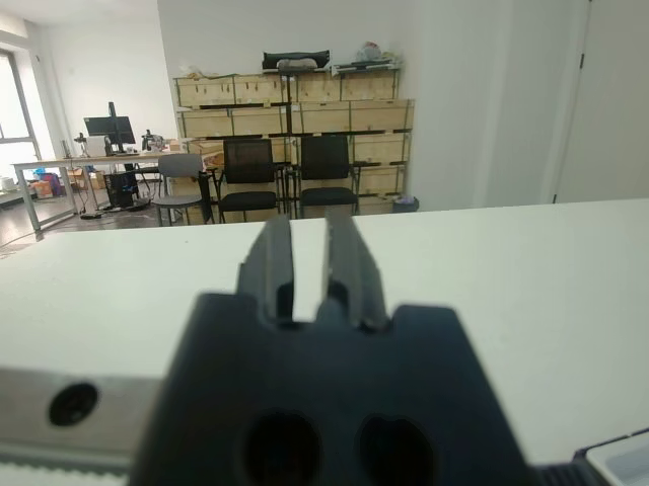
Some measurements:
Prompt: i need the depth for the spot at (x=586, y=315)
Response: 30 cm

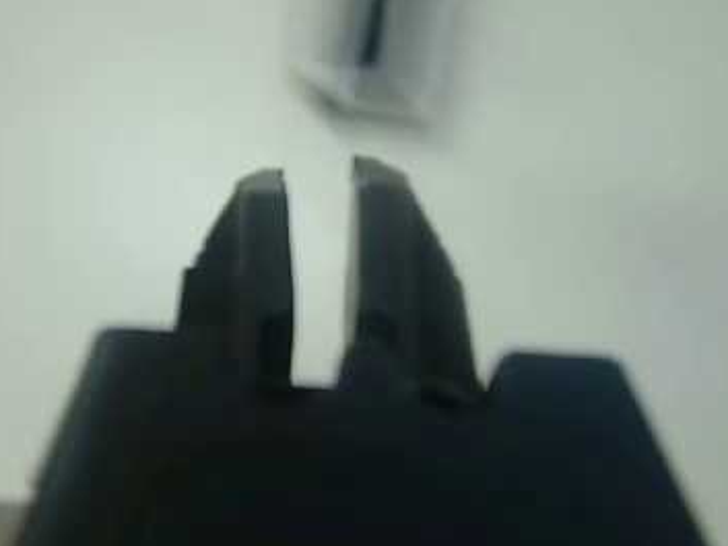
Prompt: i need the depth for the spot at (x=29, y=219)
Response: 29 cm

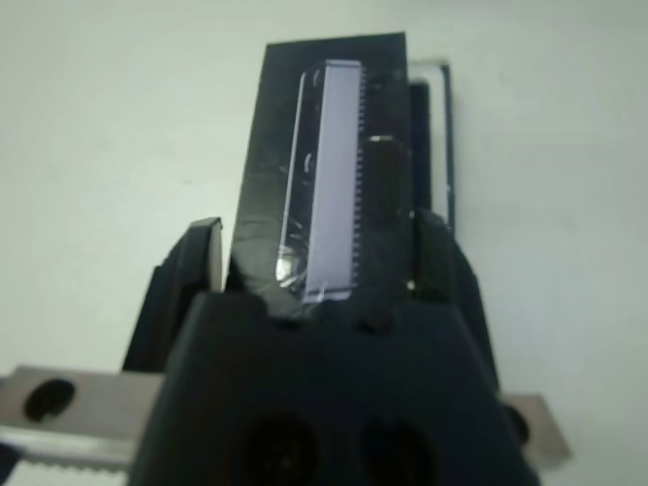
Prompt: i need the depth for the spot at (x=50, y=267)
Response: 21 cm

